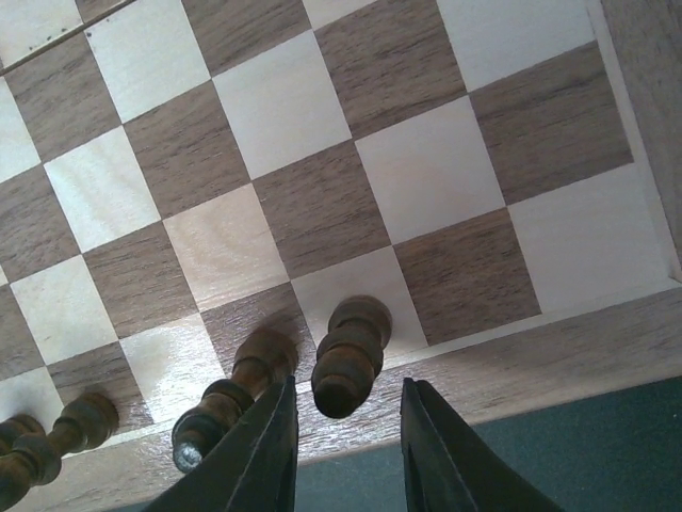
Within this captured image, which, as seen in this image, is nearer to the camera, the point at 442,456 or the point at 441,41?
the point at 442,456

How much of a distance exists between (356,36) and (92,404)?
0.444 feet

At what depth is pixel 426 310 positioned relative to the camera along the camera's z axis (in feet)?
0.371

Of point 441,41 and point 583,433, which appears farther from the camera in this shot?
point 583,433

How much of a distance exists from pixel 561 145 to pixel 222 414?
0.324ft

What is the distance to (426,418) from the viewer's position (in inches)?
2.80

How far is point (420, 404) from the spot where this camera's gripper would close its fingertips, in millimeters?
24

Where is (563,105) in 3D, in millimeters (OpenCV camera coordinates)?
(55, -37, 99)

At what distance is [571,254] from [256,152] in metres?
0.087

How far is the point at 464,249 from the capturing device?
0.357 feet

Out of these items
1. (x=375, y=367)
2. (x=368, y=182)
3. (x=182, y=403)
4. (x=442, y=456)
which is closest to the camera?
(x=442, y=456)

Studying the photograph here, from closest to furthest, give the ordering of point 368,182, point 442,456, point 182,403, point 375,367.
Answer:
point 442,456, point 375,367, point 368,182, point 182,403

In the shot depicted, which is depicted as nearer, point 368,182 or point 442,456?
point 442,456

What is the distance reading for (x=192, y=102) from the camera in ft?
0.379

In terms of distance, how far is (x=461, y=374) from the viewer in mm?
114

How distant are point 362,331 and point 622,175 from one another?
7.3 centimetres

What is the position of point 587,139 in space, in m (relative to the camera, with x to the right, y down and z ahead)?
(0.061, -0.028, 0.100)

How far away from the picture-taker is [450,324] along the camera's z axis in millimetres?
113

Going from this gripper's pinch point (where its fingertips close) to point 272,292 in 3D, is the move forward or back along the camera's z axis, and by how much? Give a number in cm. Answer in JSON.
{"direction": "forward", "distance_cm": 2.5}

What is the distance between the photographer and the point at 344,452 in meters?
0.124

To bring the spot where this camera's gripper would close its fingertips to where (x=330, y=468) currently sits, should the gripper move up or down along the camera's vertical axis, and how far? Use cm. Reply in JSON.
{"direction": "down", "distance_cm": 4.4}

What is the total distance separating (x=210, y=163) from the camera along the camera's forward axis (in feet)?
0.385

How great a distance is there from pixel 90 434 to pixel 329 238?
97 mm

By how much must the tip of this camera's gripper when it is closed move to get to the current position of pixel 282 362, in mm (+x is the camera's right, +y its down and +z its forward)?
(-18, -4, 19)

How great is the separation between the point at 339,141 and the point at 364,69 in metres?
0.019

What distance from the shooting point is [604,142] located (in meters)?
0.099

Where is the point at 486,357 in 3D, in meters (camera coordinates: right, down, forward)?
(0.040, 0.027, 0.112)
